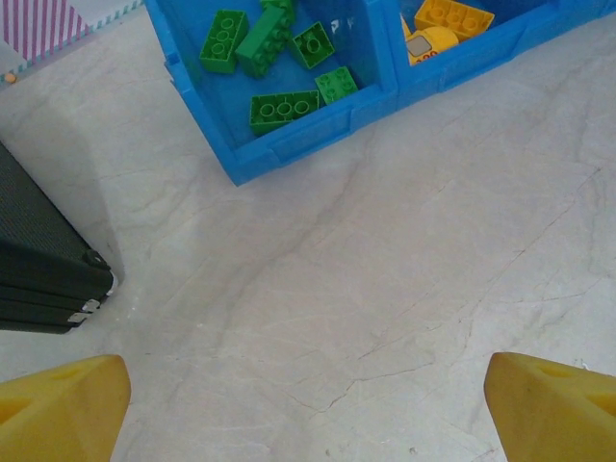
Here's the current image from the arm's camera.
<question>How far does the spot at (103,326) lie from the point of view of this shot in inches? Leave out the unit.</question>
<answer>13.1</answer>
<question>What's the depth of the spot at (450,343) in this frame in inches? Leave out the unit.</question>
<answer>11.3</answer>
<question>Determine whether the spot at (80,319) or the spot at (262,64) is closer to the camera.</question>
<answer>spot at (80,319)</answer>
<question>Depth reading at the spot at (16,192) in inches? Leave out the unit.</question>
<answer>12.3</answer>
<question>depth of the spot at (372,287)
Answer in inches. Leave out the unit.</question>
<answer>12.1</answer>
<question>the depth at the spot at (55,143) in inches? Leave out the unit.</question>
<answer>15.9</answer>
